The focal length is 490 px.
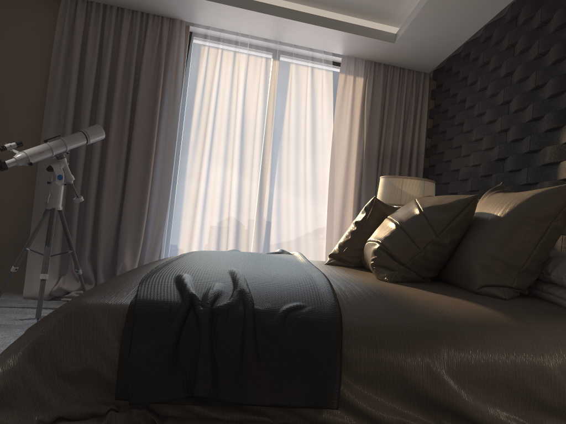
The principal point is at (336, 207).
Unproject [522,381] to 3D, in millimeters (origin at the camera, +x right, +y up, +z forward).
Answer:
(529, -496, 1384)

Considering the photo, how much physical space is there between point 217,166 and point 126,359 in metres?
3.38

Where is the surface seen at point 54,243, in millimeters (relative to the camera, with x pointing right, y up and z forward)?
(-2277, -291, 3925)

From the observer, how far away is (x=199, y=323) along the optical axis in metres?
1.25

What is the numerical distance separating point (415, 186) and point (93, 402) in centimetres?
273

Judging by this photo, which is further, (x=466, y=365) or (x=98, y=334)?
(x=466, y=365)

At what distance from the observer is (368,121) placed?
16.1 ft

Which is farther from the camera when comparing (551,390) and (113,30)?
(113,30)

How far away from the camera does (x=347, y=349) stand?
133 centimetres

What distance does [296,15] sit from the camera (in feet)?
13.4

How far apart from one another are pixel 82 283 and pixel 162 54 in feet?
6.67

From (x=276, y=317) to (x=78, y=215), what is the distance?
3321mm

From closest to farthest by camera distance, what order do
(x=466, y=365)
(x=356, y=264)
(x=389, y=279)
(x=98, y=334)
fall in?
(x=98, y=334) < (x=466, y=365) < (x=389, y=279) < (x=356, y=264)

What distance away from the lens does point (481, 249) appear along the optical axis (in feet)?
6.25

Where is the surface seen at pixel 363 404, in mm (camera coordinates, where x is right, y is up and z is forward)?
(71, -526, 1292)

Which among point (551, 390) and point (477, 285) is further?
point (477, 285)

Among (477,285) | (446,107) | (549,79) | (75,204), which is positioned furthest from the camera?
(446,107)

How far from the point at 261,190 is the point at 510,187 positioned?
233 centimetres

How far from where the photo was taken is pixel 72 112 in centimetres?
401

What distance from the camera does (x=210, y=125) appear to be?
4480mm

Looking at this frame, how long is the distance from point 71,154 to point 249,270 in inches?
120

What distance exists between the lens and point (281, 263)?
2130 millimetres

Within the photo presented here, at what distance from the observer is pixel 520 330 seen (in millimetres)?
1476
